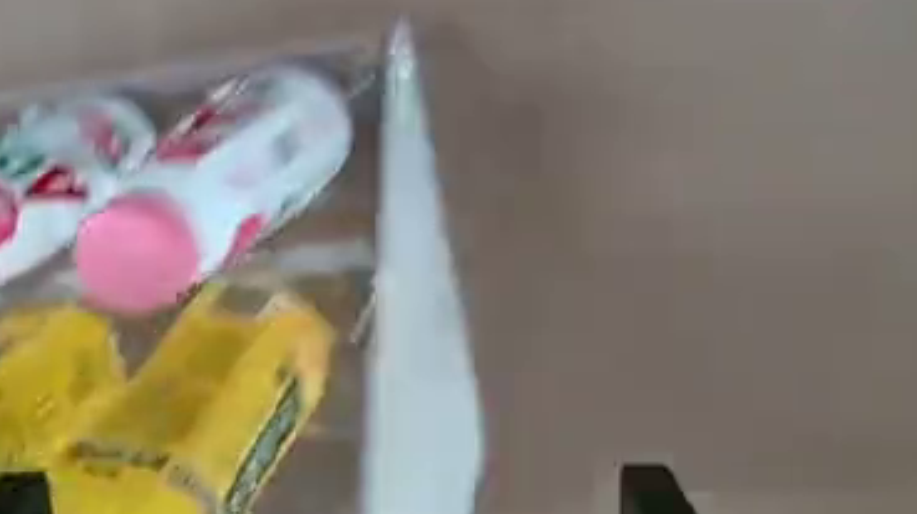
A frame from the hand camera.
gap fingertips the cap at 137,257: 0.188 m.
